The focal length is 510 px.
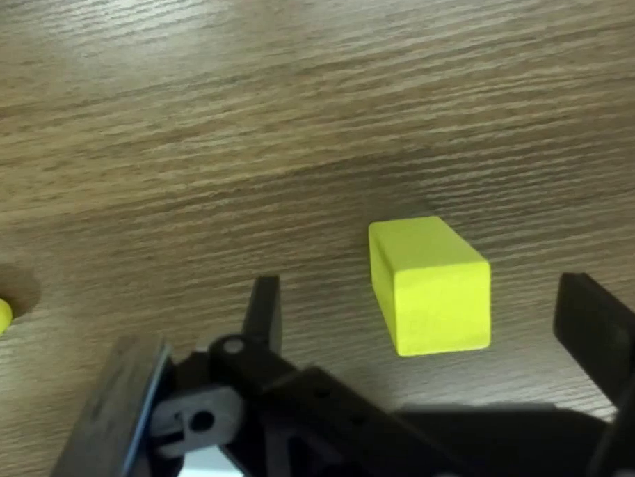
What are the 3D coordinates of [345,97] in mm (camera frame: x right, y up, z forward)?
(11, 54, 194)

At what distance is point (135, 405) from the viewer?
0.095 meters

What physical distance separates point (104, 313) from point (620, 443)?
197mm

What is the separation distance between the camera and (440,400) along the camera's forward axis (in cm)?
23.1

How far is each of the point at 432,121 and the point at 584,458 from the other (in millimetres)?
140

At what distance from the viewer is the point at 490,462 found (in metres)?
0.082

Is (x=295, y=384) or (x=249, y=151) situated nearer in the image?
(x=295, y=384)

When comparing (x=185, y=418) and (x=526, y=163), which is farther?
(x=526, y=163)

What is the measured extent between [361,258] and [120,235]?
0.323 ft

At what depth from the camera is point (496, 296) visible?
0.714 feet

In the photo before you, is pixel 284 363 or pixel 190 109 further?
pixel 190 109

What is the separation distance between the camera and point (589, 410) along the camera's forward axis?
9.21 inches

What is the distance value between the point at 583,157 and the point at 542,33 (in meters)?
0.051

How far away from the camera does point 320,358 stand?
225mm

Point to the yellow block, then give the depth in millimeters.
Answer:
(441, 309), 148 millimeters

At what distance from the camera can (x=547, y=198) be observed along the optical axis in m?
0.206

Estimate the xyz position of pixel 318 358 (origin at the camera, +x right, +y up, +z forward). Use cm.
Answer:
(0.0, -5.3, 22.5)

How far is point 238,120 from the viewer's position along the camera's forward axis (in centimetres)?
19.7
